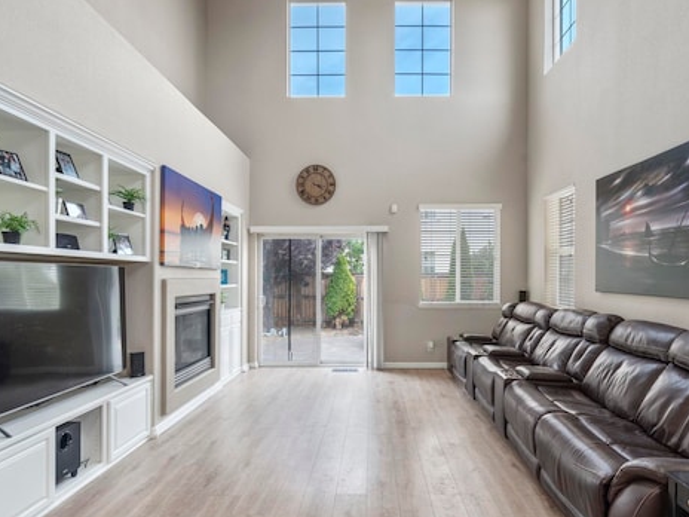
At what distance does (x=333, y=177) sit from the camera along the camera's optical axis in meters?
6.94

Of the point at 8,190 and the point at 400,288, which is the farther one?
the point at 400,288

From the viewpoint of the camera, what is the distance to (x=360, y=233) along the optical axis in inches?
273

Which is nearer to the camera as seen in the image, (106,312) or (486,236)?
(106,312)

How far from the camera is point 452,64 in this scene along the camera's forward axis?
691cm

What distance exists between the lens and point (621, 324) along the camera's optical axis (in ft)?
11.3

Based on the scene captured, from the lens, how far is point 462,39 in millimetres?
6873

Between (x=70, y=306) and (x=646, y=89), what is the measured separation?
15.0 feet

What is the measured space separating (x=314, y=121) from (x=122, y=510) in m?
5.57

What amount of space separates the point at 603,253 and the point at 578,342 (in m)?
0.93

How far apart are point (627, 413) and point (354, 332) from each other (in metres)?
4.42

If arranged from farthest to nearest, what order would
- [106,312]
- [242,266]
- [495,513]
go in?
1. [242,266]
2. [106,312]
3. [495,513]

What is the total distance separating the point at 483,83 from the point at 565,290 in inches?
130

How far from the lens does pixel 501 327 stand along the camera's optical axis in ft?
19.5

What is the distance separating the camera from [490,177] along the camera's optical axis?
6.83 metres

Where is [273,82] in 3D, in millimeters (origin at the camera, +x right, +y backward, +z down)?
(-1022, -7086, -2586)

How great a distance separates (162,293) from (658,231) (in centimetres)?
409

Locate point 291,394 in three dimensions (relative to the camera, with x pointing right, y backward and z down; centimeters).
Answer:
(-60, -539, 157)

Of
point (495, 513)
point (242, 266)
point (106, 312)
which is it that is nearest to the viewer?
point (495, 513)

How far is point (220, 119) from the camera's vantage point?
280 inches

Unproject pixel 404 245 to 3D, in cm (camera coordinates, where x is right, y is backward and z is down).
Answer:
(90, -687, -18)

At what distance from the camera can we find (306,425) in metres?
4.26

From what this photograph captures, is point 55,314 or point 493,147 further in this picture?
point 493,147
